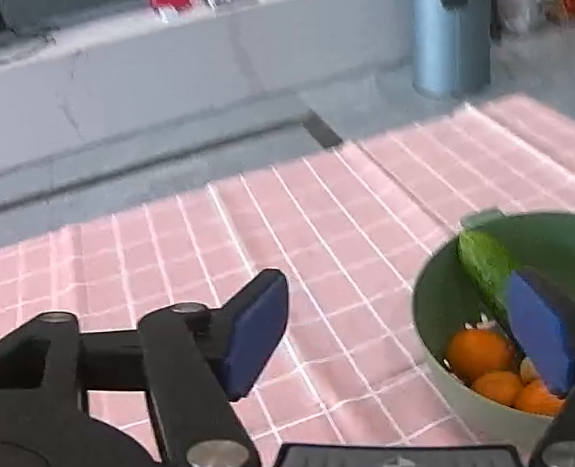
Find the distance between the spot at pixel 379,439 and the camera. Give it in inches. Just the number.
15.3
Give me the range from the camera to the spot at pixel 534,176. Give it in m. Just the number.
0.605
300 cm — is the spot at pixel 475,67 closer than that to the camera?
Yep.
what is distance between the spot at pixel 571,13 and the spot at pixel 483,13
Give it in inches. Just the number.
30.7
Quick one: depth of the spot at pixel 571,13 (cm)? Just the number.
207.1
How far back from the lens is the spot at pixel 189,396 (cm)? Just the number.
8.1
